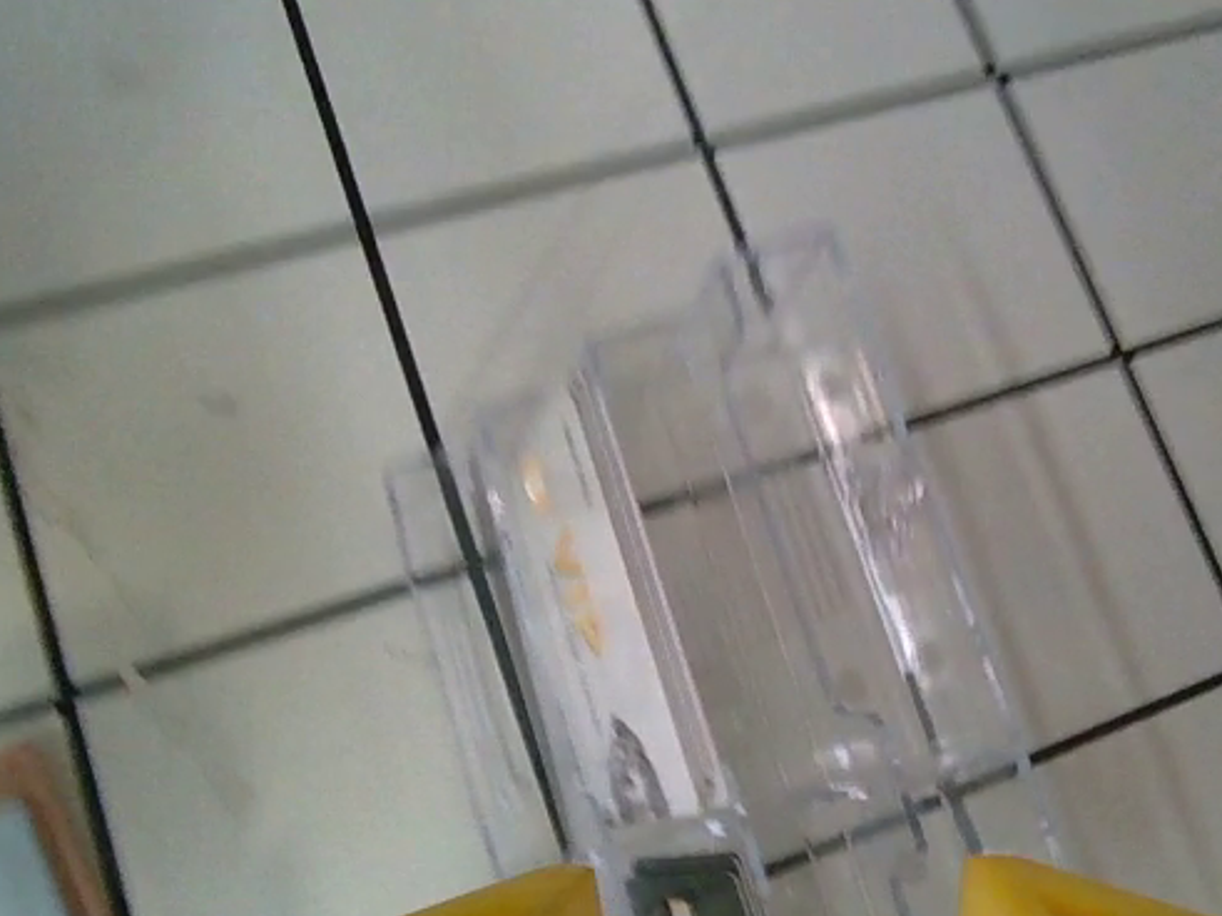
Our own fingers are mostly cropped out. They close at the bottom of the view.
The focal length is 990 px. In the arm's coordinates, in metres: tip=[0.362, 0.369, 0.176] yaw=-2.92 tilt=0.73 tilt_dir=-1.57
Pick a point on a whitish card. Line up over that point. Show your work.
Whitish card: pixel (593, 616)
Spot straight below the gripper: (670, 856)
Gap right in the picture ≈ -0.015 m
Gap up in the picture ≈ 0.047 m
Picture right, in the arm's axes = (cos(yaw), sin(yaw)) = (cos(-2.92), sin(-2.92)) = (-0.976, -0.220)
Picture up, in the arm's axes = (-sin(yaw), cos(yaw)) = (0.220, -0.976)
Move = gap right * picture right + gap up * picture up = -0.015 * (-0.976, -0.220) + 0.047 * (0.220, -0.976) = (0.025, -0.043) m
Goal = tip + move = (0.362, 0.369) + (0.025, -0.043) = (0.387, 0.326) m
Distance to move = sqrt(0.025^2 + (-0.043)^2) = 0.050 m
Lined up to begin with (within 0.02 m)? 0.050 >= 0.02, so no
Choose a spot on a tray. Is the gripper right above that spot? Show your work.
Tray: pixel (879, 566)
Spot straight below the gripper: (670, 856)
Gap right in the picture ≈ 0.063 m
Gap up in the picture ≈ 0.072 m
Picture right, in the arm's axes = (cos(yaw), sin(yaw)) = (cos(-2.92), sin(-2.92)) = (-0.976, -0.220)
Picture up, in the arm's axes = (-sin(yaw), cos(yaw)) = (0.220, -0.976)
Move = gap right * picture right + gap up * picture up = 0.063 * (-0.976, -0.220) + 0.072 * (0.220, -0.976) = (-0.046, -0.084) m
Goal = tip + move = (0.362, 0.369) + (-0.046, -0.084) = (0.316, 0.285) m
Distance to move = sqrt((-0.046)^2 + (-0.084)^2) = 0.096 m
Lined up (within 0.02 m)? 0.096 >= 0.02, so no
